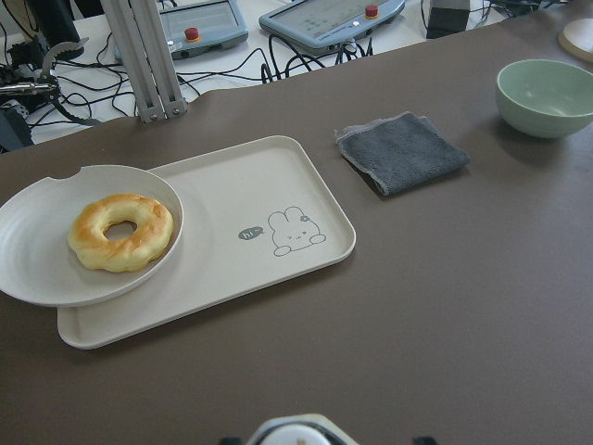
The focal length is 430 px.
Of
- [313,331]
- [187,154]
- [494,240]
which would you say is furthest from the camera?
[187,154]

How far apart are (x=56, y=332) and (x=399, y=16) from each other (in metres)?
1.001

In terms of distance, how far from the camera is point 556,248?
451mm

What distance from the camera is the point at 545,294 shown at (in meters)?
0.416

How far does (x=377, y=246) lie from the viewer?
46.3 centimetres

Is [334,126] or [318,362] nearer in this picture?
[318,362]

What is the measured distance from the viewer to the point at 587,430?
0.335 metres

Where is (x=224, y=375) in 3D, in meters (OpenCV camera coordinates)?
(-0.063, 0.132, 0.378)

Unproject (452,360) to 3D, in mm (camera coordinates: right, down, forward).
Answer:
(136, 118, 377)

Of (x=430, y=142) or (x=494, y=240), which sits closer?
(x=494, y=240)

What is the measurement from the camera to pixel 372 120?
60.9 centimetres

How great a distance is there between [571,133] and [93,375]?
59.6 cm

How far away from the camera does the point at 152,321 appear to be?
412 mm

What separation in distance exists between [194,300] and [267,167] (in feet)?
0.673

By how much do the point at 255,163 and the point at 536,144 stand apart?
0.368 meters

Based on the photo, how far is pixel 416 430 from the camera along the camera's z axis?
34.1 cm

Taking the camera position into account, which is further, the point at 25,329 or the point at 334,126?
the point at 334,126

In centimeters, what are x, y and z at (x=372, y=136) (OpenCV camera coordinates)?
(10.0, -11.7, 57.0)

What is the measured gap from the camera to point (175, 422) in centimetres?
35.4

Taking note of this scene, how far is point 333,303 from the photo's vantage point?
1.378 ft

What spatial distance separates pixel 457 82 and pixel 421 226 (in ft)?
1.003

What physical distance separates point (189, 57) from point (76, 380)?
0.777m

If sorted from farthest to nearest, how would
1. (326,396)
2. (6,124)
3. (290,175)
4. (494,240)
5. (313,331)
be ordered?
(6,124) → (290,175) → (494,240) → (313,331) → (326,396)
